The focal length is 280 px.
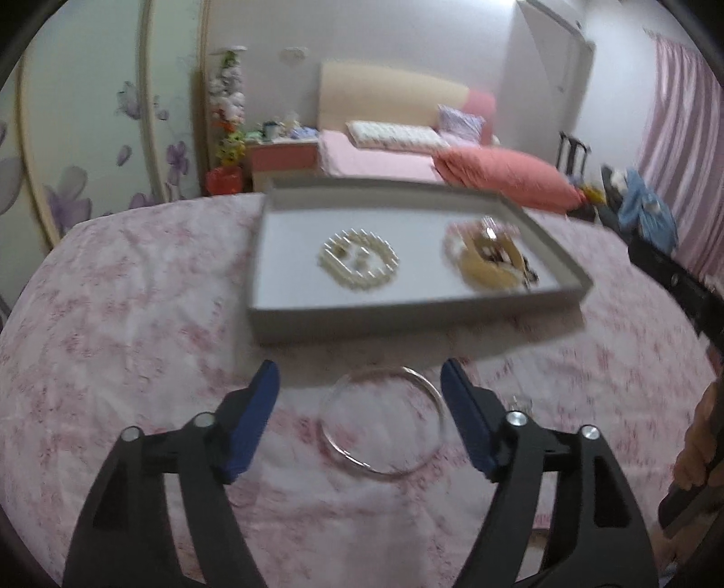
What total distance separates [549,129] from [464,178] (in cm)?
203.1

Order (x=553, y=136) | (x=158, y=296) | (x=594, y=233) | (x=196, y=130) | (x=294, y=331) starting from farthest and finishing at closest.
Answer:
(x=553, y=136) > (x=196, y=130) > (x=594, y=233) > (x=158, y=296) > (x=294, y=331)

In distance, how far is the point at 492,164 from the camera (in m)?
1.044

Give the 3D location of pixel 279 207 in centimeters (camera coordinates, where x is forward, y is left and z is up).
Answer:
(29.7, 9.4, 10.0)

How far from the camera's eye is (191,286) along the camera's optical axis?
202 millimetres

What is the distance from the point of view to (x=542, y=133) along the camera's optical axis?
6.689 ft

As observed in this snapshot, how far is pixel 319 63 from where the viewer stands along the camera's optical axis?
4.791 ft

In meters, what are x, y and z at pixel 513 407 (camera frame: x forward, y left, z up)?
(0.155, -0.101, -0.075)

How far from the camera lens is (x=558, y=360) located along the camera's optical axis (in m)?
0.185

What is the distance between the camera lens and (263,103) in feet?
5.215

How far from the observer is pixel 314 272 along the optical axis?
22.8 cm

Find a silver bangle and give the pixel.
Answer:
(383, 420)

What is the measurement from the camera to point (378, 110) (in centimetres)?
174.1

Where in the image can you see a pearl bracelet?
(360,263)

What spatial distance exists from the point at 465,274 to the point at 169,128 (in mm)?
1686

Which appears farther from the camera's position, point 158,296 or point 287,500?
point 158,296

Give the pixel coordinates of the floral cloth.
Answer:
[136, 325]

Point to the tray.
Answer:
[406,311]

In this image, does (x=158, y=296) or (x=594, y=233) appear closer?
(x=158, y=296)

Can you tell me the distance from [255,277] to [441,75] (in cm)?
236.9

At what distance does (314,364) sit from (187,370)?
0.085 metres
